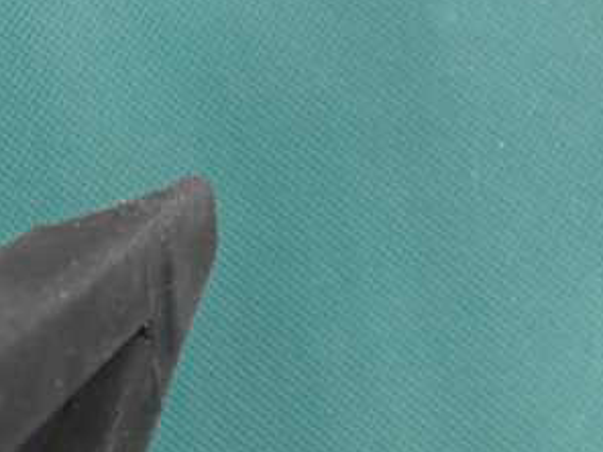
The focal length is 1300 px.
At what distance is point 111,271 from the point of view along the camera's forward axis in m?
0.136

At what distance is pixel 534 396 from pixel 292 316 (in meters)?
0.045

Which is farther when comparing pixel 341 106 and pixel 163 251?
pixel 341 106

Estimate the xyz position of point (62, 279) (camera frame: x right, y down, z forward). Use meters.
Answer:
(-0.023, 0.005, 0.126)

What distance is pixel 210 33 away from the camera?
0.238 meters

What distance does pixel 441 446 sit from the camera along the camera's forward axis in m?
0.228

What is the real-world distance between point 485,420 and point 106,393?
0.100 meters

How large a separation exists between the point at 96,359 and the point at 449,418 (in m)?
0.106

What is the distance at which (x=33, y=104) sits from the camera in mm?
240

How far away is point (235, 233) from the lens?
0.235 m

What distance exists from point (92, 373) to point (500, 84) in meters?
0.115

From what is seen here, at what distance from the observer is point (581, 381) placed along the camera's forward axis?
0.226 m

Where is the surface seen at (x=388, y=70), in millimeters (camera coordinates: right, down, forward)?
(16, -28, 234)

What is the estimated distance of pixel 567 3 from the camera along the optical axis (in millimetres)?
230

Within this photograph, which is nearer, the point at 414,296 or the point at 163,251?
the point at 163,251

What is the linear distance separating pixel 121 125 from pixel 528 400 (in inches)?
3.47

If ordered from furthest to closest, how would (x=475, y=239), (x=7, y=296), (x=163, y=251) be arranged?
(x=475, y=239) > (x=163, y=251) > (x=7, y=296)

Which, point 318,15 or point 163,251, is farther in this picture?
point 318,15

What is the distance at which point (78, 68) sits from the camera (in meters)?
0.240

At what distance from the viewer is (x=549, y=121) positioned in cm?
22.9

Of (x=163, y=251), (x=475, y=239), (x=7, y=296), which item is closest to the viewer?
(x=7, y=296)

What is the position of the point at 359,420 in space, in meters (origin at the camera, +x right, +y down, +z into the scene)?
(0.010, 0.034, 0.230)
